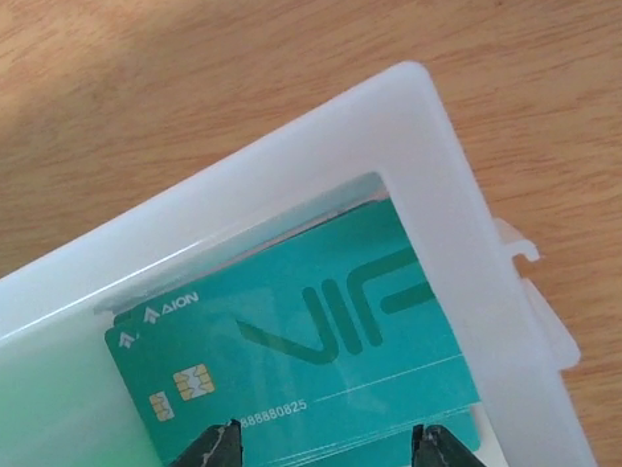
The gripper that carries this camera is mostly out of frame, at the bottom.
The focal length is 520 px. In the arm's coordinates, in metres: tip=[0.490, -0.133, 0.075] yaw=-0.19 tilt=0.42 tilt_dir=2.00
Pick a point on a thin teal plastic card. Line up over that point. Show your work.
Thin teal plastic card: at (319, 343)
Where the gripper would land: (364, 384)
Error right in the picture ~ -0.011 m
Error up in the picture ~ 0.010 m
Picture right, in the arm's axes = (cos(yaw), sin(yaw)) = (cos(-0.19), sin(-0.19)) = (0.982, -0.189)
Picture up, in the arm's axes = (-sin(yaw), cos(yaw)) = (0.189, 0.982)
Move = error right * picture right + error up * picture up = -0.011 * (0.982, -0.189) + 0.010 * (0.189, 0.982) = (-0.009, 0.012) m
Goal = tip + move = (0.490, -0.133) + (-0.009, 0.012) = (0.481, -0.121) m
Length of the move = sqrt((-0.009)**2 + 0.012**2) = 0.015 m
Lined up to begin with (within 0.02 m)? 0.015 < 0.02, so yes
